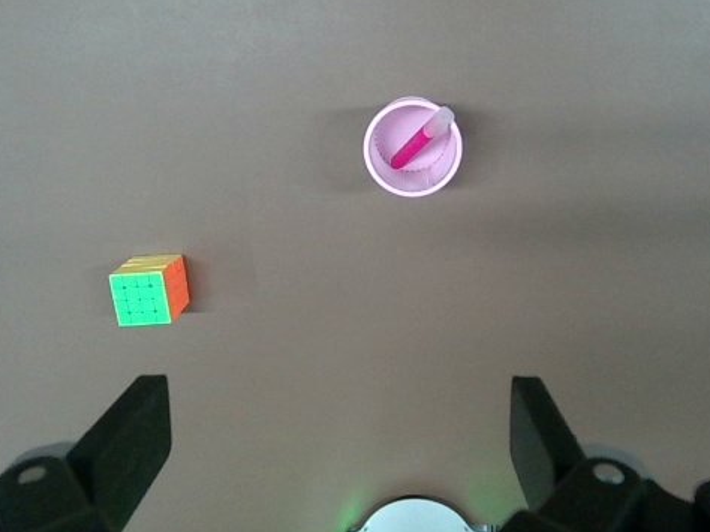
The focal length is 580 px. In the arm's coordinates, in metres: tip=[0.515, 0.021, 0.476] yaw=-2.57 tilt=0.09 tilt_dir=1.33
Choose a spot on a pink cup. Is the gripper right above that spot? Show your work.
Pink cup: at (411, 177)
Where the gripper would land: (397, 182)
Error right in the picture ≈ 0.016 m
Error up in the picture ≈ 0.010 m
Picture right, in the arm's axes = (cos(yaw), sin(yaw)) = (cos(-2.57), sin(-2.57)) = (-0.841, -0.541)
Picture up, in the arm's axes = (-sin(yaw), cos(yaw)) = (0.541, -0.841)
Move = error right × picture right + error up × picture up = 0.016 × (-0.841, -0.541) + 0.010 × (0.541, -0.841) = (-0.008, -0.017) m
Goal = tip + move = (0.515, 0.021) + (-0.008, -0.017) = (0.507, 0.004) m
Length of the move = √((-0.008)² + (-0.017)²) = 0.019 m
Lined up (within 0.02 m)? 0.019 < 0.02, so yes
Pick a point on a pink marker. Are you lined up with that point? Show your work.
Pink marker: at (438, 125)
Where the gripper would land: (397, 182)
Error right in the picture ≈ 0.041 m
Error up in the picture ≈ 0.066 m
Picture right, in the arm's axes = (cos(yaw), sin(yaw)) = (cos(-2.57), sin(-2.57)) = (-0.841, -0.541)
Picture up, in the arm's axes = (-sin(yaw), cos(yaw)) = (0.541, -0.841)
Move = error right × picture right + error up × picture up = 0.041 × (-0.841, -0.541) + 0.066 × (0.541, -0.841) = (0.001, -0.078) m
Goal = tip + move = (0.515, 0.021) + (0.001, -0.078) = (0.516, -0.057) m
Length of the move = √(0.001² + (-0.078)²) = 0.078 m
Lined up (within 0.02 m)? 0.078 ≥ 0.02, so no
